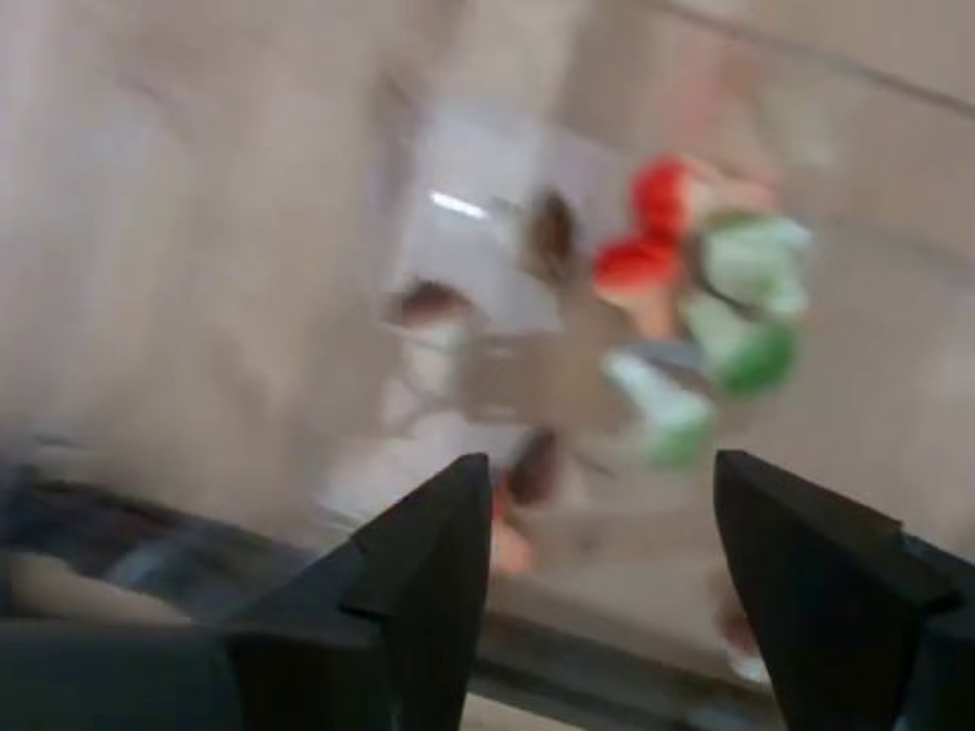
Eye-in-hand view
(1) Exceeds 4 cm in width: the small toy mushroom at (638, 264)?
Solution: no
